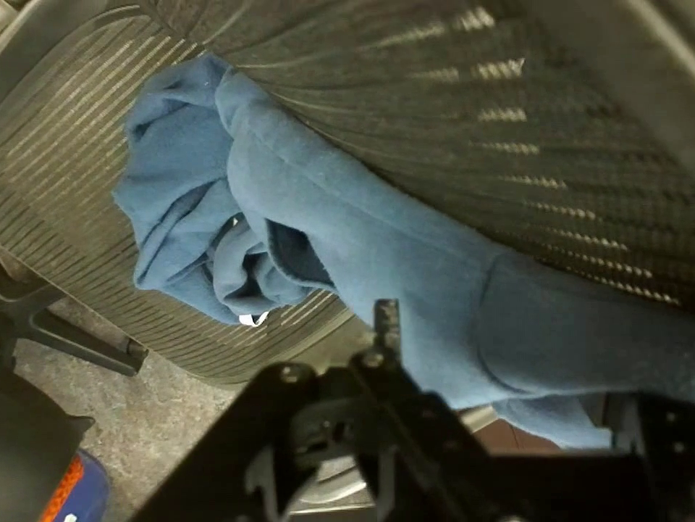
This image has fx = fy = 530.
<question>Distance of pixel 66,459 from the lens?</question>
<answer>Roughly 858 mm from the viewpoint.</answer>
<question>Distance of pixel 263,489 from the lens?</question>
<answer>Roughly 96 mm from the viewpoint.</answer>
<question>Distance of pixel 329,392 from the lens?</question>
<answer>Roughly 121 mm from the viewpoint.</answer>
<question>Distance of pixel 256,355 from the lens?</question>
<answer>Roughly 765 mm from the viewpoint.</answer>
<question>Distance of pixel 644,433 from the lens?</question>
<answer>Roughly 90 mm from the viewpoint.</answer>
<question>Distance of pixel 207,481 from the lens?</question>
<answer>Roughly 88 mm from the viewpoint.</answer>
